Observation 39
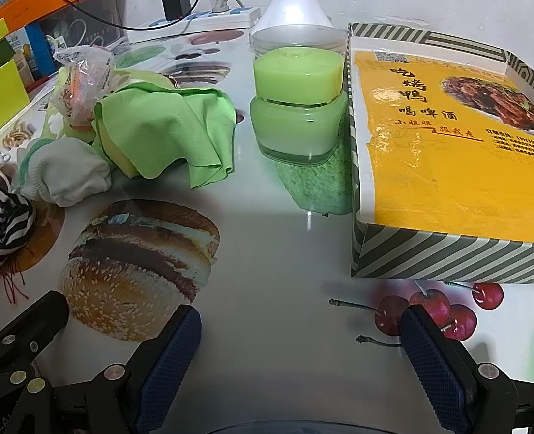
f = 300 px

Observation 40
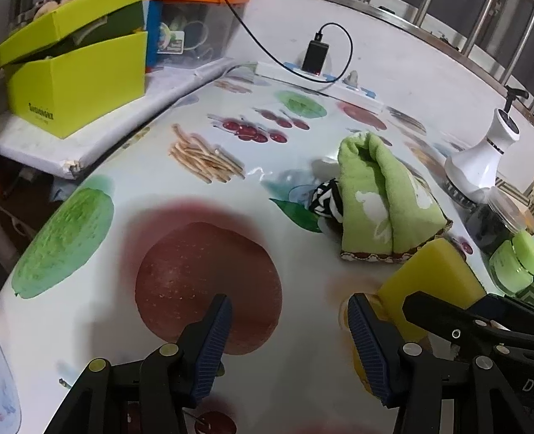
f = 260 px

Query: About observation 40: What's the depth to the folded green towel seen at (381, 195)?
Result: Depth: 17.2 centimetres.
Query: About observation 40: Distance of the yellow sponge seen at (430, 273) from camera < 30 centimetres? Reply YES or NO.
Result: YES.
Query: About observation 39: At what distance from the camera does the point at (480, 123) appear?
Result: Depth: 19.1 centimetres.
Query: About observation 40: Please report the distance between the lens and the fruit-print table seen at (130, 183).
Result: That's 16.5 centimetres.
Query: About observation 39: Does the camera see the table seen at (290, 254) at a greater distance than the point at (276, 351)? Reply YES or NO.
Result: YES.
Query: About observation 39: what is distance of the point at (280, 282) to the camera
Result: The camera is 13.0 centimetres from the point at (280, 282).
